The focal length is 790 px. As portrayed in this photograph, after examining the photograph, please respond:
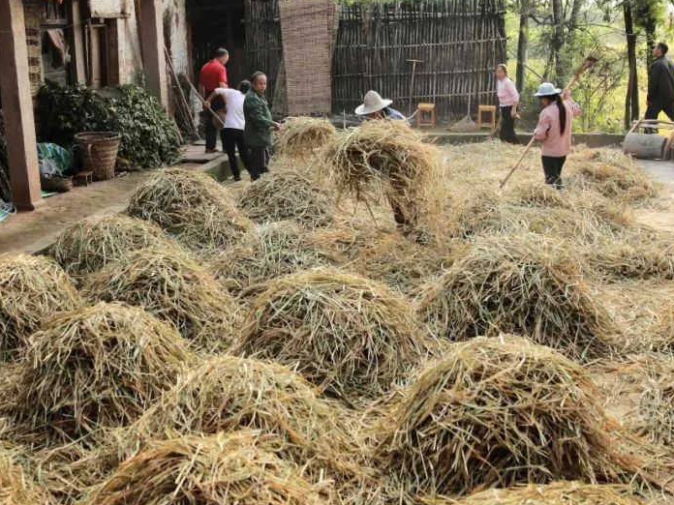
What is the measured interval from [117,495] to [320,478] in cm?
88

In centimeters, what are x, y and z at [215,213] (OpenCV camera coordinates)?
(-113, -37, 754)

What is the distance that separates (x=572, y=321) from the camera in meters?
4.90

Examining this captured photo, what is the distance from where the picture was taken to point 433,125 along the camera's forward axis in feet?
51.4

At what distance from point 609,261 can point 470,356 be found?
352cm

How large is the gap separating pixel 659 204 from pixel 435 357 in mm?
5582

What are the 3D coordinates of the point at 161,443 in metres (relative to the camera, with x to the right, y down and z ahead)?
(-0.61, 0.67, 2.80)

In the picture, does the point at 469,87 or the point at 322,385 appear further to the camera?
the point at 469,87

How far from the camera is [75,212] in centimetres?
830

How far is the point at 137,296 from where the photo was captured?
5.21 metres

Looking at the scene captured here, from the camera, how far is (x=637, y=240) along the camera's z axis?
7274 mm

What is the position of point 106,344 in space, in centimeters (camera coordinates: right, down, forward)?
(-116, 47, 407)

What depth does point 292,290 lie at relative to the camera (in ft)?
14.9

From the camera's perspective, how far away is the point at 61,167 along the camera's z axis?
32.8ft

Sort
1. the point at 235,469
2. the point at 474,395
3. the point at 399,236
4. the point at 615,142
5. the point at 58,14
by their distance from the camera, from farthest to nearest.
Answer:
1. the point at 615,142
2. the point at 58,14
3. the point at 399,236
4. the point at 474,395
5. the point at 235,469

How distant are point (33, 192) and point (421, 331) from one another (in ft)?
16.4

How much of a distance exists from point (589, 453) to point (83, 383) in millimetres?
2420

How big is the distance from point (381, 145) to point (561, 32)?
10.5 m

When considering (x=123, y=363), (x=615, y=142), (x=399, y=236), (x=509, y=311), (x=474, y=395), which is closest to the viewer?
(x=474, y=395)

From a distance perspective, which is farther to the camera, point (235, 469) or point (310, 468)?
point (310, 468)

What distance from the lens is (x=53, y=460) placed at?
3749mm

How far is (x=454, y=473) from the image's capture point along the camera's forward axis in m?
3.25

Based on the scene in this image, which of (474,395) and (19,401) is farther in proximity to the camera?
(19,401)
